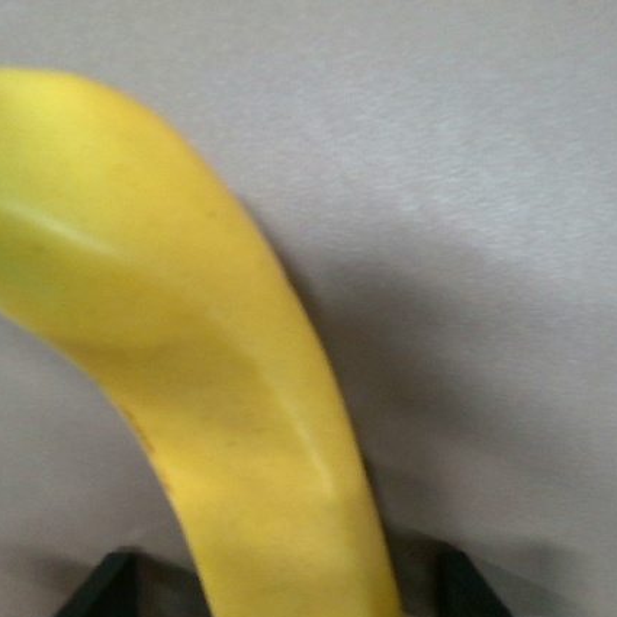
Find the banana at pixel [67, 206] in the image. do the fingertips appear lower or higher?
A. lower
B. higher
A
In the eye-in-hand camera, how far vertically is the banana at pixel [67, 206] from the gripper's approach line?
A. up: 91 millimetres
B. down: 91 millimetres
A
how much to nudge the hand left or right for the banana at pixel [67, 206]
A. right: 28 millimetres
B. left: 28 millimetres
B
